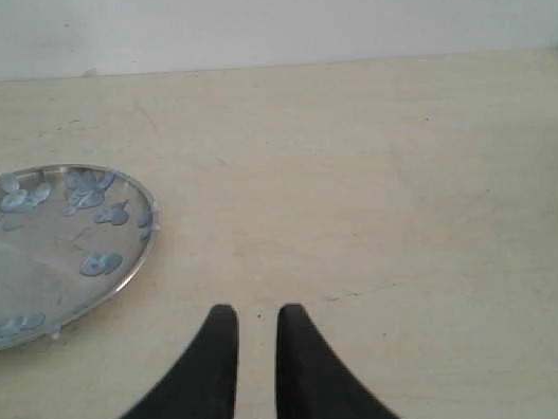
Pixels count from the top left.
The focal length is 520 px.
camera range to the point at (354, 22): 61.9 centimeters
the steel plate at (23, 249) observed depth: 40.1 centimeters
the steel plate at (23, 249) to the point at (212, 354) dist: 36.3 centimeters
